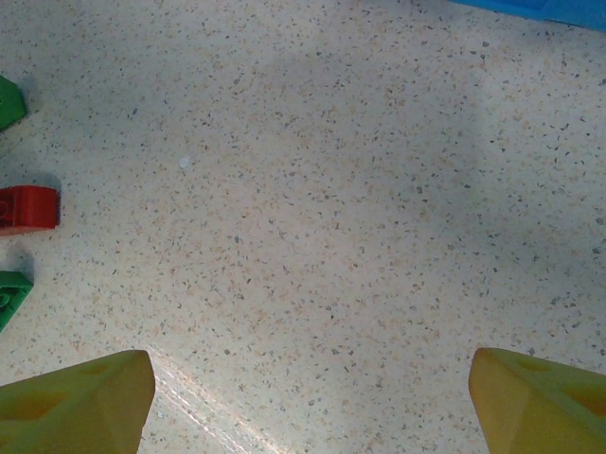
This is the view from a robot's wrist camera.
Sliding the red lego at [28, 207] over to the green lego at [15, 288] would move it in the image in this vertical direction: down.
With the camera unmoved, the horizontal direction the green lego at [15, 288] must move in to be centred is right.
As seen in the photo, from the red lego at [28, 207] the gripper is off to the right.
